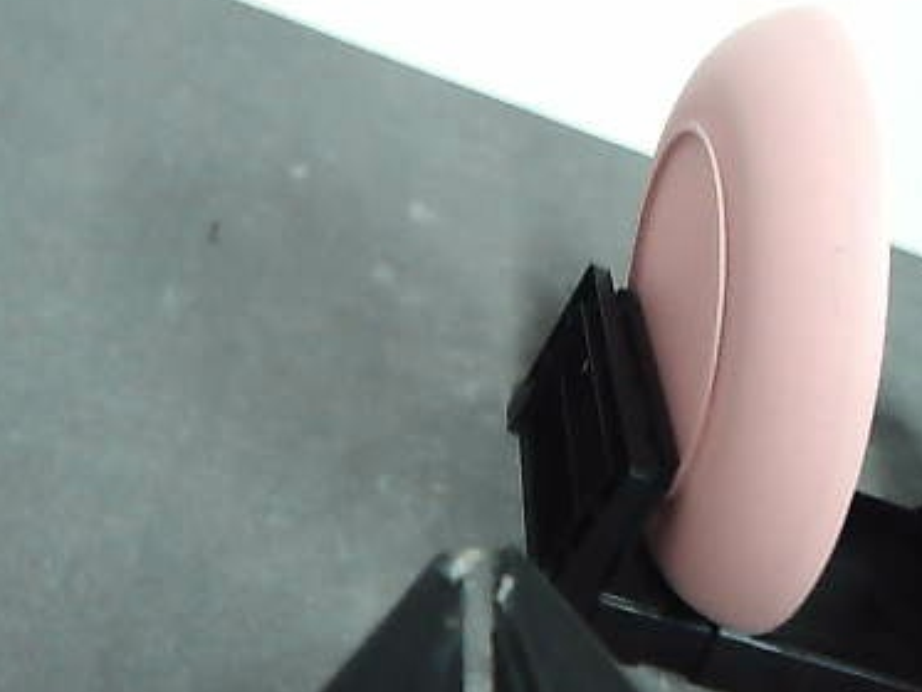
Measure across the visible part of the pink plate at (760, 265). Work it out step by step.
Physical span ≈ 17.7 cm
Edge pixels: (758, 21), (758, 631)
Span in pixels = 631 - 21 = 610 px
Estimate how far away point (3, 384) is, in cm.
36.3
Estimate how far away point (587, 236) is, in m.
0.628
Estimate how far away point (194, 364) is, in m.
0.407
